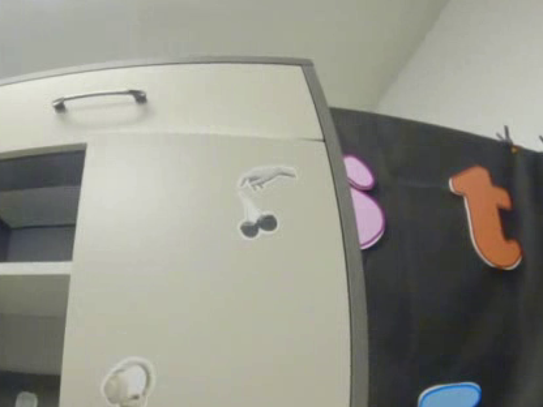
Query: Verify: point <13, 221> has smaller depth from the camera than point <89, 378>.
Result: No.
Query: Could you check which is nearer to the camera, point <25, 226> or point <157, 200>?
Result: Point <157, 200>.
Query: what is distance of point <328, 198> to the camera
Result: ~42.9 cm.
